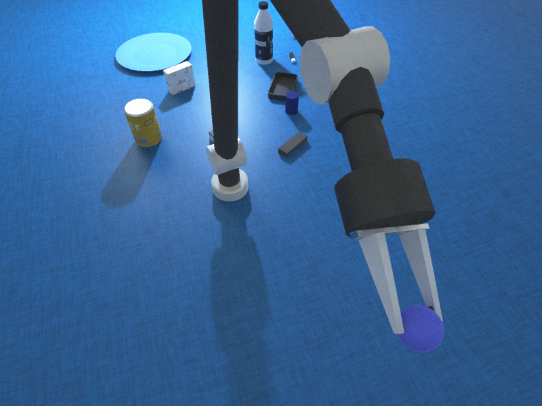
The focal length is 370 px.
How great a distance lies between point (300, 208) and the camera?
34.69 inches

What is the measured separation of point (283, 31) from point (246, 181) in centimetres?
82.0

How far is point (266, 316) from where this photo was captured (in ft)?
2.344

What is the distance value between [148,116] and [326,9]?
0.677m

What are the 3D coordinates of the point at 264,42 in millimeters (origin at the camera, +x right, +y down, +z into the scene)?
(-21, -527, 1223)

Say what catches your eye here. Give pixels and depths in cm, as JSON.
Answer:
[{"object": "block", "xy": [293, 144], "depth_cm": 99.9}, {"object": "box", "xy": [179, 78], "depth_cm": 114.9}, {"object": "ball", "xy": [421, 329], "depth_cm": 31.2}, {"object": "bottle", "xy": [263, 35], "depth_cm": 120.4}]

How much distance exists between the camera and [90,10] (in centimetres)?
155.2

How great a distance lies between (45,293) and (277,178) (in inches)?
22.24

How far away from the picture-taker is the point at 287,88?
1188 mm

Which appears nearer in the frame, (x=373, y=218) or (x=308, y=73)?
(x=373, y=218)

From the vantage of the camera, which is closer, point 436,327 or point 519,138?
point 436,327

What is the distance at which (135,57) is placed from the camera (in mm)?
1305

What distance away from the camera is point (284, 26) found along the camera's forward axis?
57.38 inches

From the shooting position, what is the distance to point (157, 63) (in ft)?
4.208

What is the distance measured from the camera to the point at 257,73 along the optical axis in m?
1.249

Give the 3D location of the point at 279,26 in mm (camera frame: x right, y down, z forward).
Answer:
(33, -692, 1458)

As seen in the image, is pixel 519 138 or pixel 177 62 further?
pixel 177 62

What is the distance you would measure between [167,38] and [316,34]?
3.821 feet
